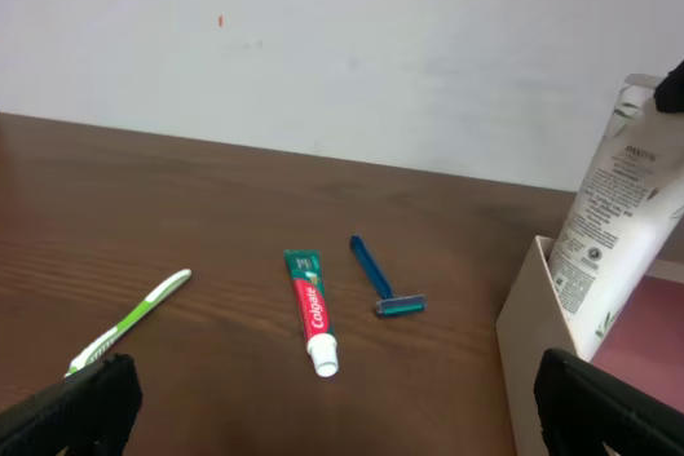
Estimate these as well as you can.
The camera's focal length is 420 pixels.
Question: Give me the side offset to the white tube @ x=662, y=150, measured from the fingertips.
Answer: Around 17.6 cm to the right.

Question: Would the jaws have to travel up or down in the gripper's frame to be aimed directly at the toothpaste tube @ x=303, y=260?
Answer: It's down in the gripper's frame.

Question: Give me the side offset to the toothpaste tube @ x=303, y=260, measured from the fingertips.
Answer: Around 2.3 cm to the left.

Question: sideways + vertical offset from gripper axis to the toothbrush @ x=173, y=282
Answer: It's 12.9 cm to the left and 12.5 cm down in the gripper's frame.

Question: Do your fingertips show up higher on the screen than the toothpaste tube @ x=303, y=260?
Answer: No.

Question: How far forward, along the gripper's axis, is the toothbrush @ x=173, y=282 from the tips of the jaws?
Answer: 22.2 cm more.

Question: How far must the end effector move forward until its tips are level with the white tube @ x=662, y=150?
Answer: 14.3 cm ahead.

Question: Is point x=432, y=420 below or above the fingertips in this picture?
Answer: Point x=432, y=420 appears below the fingertips in the picture.

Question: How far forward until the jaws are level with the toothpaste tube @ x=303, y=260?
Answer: Around 26.4 cm to go.

